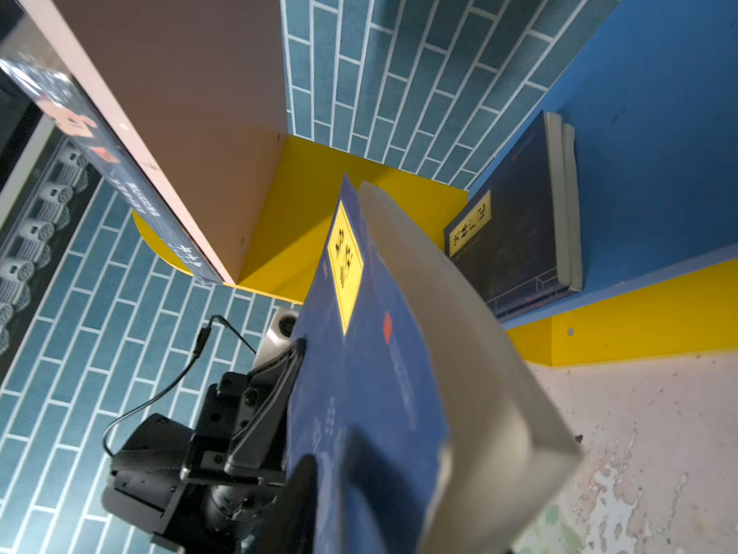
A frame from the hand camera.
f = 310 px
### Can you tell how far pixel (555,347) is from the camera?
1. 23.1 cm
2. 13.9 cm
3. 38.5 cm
3

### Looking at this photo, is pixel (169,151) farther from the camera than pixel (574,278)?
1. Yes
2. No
2

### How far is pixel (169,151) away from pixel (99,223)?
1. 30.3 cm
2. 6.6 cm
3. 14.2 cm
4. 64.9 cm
4

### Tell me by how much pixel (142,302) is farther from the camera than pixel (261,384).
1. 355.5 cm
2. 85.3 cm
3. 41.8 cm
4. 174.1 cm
3

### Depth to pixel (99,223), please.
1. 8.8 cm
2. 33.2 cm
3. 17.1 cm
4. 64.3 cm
4

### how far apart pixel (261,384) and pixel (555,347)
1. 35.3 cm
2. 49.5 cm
1

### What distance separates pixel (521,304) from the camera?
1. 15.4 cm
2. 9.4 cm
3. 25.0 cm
3

